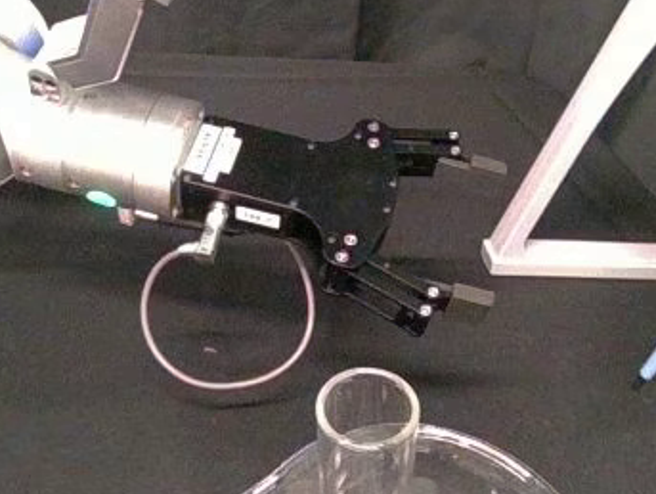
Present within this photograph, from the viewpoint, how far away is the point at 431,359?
1.419ft

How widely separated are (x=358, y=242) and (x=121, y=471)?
152 mm

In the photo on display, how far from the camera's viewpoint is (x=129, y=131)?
0.33m

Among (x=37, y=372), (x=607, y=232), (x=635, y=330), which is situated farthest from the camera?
(x=607, y=232)

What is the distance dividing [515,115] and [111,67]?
1.643ft

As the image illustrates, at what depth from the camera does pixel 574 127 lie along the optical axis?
44.5 centimetres

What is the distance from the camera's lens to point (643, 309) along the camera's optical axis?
0.49 metres

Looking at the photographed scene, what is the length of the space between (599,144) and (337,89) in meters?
0.24

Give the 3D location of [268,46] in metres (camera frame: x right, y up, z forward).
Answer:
(-0.061, 0.203, 0.769)

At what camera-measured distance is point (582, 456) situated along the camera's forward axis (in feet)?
1.27

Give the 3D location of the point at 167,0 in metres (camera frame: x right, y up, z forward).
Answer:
(-0.055, 0.084, 0.256)

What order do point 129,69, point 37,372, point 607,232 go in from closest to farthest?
point 37,372 → point 607,232 → point 129,69

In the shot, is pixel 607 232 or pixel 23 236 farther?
pixel 607 232

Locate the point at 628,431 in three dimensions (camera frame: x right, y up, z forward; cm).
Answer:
(16.1, -9.9, 40.6)

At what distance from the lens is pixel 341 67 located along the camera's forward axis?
766 millimetres

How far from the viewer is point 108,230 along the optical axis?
49.5 centimetres

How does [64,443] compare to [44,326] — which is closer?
[64,443]

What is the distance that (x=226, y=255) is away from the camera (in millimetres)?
483

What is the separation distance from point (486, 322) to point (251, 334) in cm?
14.5

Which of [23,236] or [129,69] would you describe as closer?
[23,236]

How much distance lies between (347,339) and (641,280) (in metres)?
0.22

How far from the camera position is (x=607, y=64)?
0.43 meters

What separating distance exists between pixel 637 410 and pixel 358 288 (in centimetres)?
19.0
